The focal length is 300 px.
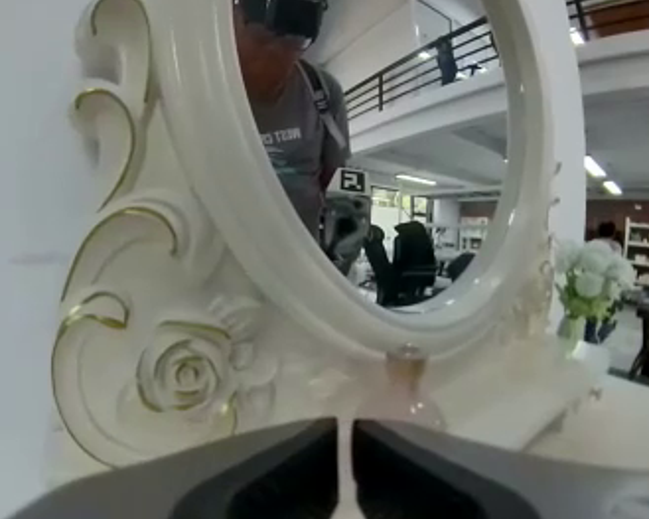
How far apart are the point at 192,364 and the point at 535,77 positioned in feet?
1.98

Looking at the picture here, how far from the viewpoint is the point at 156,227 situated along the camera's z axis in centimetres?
16.3

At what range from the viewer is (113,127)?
14.2 centimetres

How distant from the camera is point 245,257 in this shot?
0.618ft

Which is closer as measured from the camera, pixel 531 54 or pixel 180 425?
pixel 180 425

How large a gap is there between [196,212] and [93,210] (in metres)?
0.06

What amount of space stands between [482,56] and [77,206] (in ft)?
15.68

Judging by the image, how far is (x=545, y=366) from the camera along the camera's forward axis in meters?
0.41

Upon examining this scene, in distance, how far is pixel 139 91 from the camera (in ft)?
0.47

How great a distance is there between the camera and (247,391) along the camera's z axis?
20.3 cm

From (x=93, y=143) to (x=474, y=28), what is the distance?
495.4cm

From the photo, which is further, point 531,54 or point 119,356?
point 531,54

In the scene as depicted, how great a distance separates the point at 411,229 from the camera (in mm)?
3482

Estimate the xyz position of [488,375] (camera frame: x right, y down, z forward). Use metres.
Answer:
(0.227, 0.162, 0.363)

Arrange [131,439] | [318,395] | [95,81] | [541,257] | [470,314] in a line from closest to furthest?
[95,81], [131,439], [318,395], [470,314], [541,257]

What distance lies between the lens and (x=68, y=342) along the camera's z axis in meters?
0.14

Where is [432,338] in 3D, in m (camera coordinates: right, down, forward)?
(0.108, 0.078, 0.278)

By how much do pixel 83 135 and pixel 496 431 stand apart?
0.43 m

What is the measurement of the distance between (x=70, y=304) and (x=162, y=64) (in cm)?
14.8

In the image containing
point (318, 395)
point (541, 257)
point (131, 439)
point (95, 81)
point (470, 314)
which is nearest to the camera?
point (95, 81)

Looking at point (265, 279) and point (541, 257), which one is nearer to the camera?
point (265, 279)

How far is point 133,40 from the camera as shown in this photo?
0.445ft

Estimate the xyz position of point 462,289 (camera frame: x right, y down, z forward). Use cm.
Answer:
(18.8, 4.0, 38.1)
